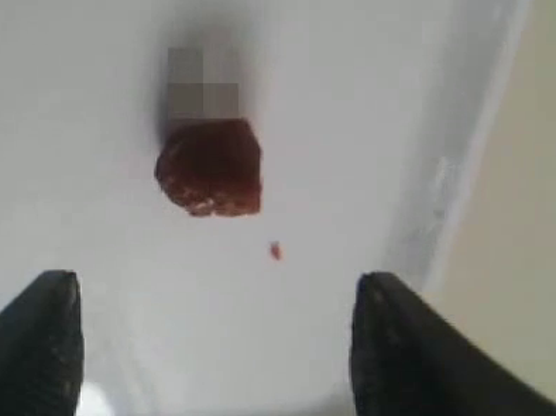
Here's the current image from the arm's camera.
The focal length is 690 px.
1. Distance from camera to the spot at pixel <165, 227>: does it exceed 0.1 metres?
yep
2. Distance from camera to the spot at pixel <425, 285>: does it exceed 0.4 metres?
nope
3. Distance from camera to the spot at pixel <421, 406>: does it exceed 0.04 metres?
yep
